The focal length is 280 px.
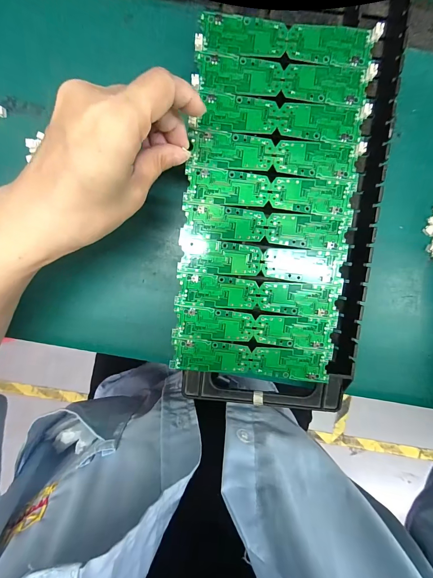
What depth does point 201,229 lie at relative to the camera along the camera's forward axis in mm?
209

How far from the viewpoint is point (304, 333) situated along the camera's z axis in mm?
217

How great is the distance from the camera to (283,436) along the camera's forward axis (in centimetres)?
21.5

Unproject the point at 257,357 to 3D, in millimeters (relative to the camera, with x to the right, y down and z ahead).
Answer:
(33, 54, 220)

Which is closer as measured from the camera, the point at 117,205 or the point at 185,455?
the point at 117,205

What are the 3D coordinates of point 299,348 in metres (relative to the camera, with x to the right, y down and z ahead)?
(0.065, 0.047, 0.219)

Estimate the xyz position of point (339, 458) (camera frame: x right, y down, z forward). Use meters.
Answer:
(0.501, 0.689, 1.130)

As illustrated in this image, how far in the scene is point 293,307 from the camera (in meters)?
0.215

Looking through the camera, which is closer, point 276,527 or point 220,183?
point 276,527

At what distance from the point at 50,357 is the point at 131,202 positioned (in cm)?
101.6

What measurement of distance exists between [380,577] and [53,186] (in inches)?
10.46

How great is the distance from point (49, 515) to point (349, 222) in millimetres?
265

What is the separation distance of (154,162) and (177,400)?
0.192 meters

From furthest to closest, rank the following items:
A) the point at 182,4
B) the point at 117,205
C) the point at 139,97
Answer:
the point at 182,4 → the point at 117,205 → the point at 139,97

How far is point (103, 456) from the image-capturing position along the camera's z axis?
0.185 metres

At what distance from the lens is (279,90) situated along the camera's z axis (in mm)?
199

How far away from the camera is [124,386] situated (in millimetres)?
413

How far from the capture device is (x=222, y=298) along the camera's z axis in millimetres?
214

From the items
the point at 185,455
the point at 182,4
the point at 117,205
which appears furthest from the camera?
the point at 182,4

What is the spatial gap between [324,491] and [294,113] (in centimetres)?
26.3

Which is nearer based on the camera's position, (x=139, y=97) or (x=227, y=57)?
(x=139, y=97)

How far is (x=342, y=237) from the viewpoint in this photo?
0.685 ft

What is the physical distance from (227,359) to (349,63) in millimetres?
233
